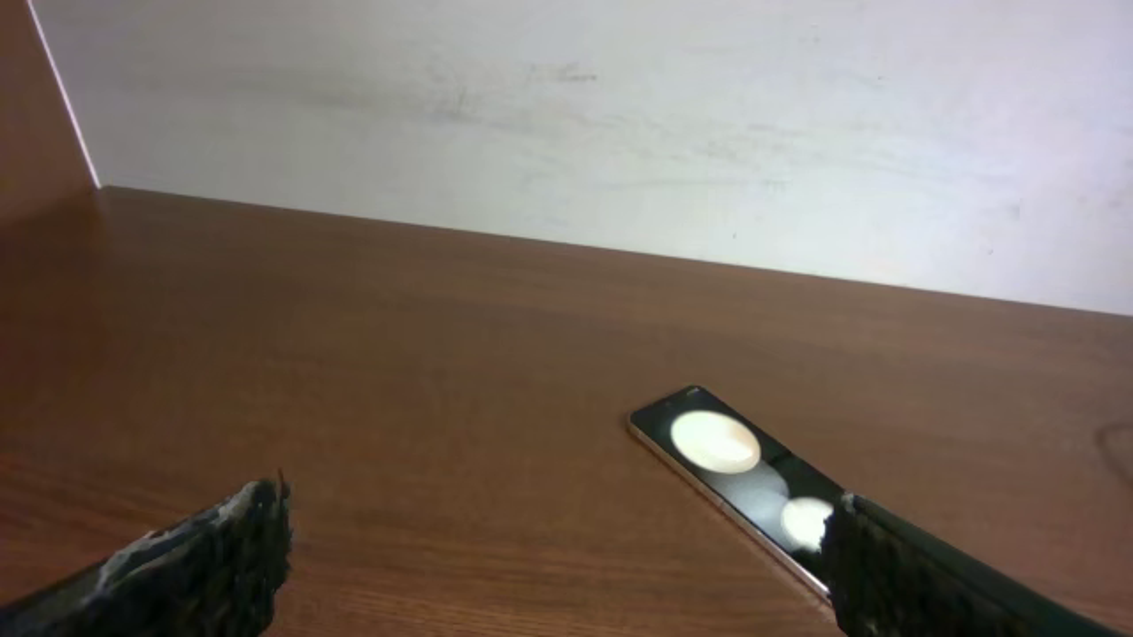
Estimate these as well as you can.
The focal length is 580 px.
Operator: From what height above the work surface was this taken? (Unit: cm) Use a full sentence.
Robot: The camera is 25.0 centimetres above the work surface.
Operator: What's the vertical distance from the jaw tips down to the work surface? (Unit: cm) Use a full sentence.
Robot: To bring its tips level with the work surface, the hand must descend 17.3 centimetres.
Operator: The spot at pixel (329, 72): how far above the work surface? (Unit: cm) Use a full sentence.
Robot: Relative to the work surface, the height of the spot at pixel (329, 72) is 14.8 centimetres.
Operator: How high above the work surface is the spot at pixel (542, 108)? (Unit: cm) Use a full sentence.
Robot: The spot at pixel (542, 108) is 13.9 centimetres above the work surface.
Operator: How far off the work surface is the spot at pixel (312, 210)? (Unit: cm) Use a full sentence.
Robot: Measured up from the work surface, the spot at pixel (312, 210) is at 0.0 centimetres.
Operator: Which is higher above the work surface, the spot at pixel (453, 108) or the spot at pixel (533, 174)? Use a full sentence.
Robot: The one that's higher is the spot at pixel (453, 108).
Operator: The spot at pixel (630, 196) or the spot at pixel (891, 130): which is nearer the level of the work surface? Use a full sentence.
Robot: Of the spot at pixel (630, 196) and the spot at pixel (891, 130), the spot at pixel (630, 196) is lower.
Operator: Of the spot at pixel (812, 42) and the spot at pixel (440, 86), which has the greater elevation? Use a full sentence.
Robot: The one that's higher is the spot at pixel (812, 42).
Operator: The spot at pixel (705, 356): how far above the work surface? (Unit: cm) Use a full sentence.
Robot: Measured up from the work surface, the spot at pixel (705, 356) is at 0.0 centimetres.
